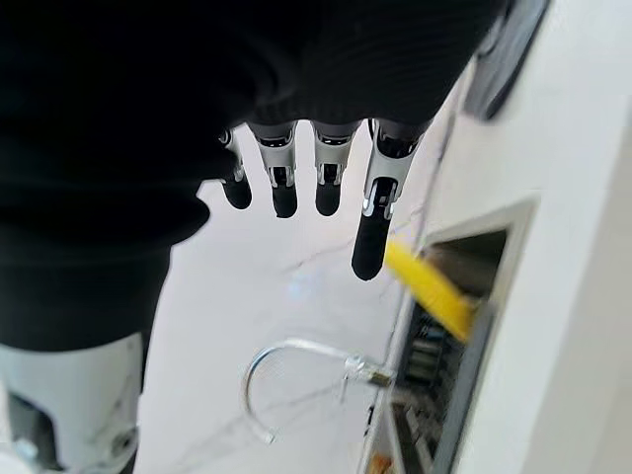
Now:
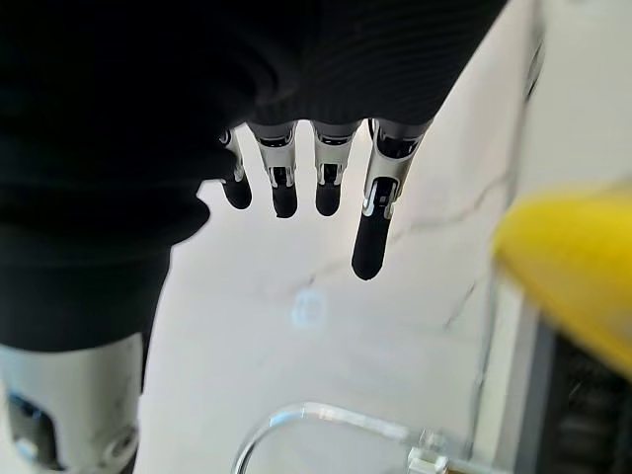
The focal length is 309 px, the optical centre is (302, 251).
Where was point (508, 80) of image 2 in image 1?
[435, 140]
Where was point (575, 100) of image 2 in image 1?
[454, 170]
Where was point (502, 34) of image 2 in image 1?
hidden
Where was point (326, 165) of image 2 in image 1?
on the gripper
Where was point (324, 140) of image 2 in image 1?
on the gripper
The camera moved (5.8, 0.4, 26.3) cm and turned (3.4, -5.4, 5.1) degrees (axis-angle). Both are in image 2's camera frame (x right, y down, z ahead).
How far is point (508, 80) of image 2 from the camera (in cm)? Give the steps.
In image 1: (435, 140)
Lens distortion: small
Corrected for the turn = (435, 140) rotated by (-3.4, 5.4, -5.1) degrees = (458, 143)
Parallax in y = 143 - 80 = 63 px
Pixels from centre = 143 - 251 = -108 px
Depth = (focal length * move down - pixels from centre * move ahead) / parallax = (309 * 0.4 - (-108) * 26.3) / 63 = (123.6 - (-2840.4)) / 63 = 2964 / 63 = 47.0 cm
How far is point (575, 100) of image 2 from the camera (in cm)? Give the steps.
In image 1: (454, 170)
Lens distortion: small
Corrected for the turn = (454, 170) rotated by (-3.4, 5.4, -5.1) degrees = (482, 171)
Parallax in x = 482 - 575 = -93 px
Pixels from centre = 482 - 302 = 180 px
Depth = (focal length * move right - pixels from centre * move ahead) / parallax = (309 * 5.8 - 180 * 26.3) / (-93) = (1792.2 - 4734) / (-93) = -2941.8 / (-93) = 31.6 cm
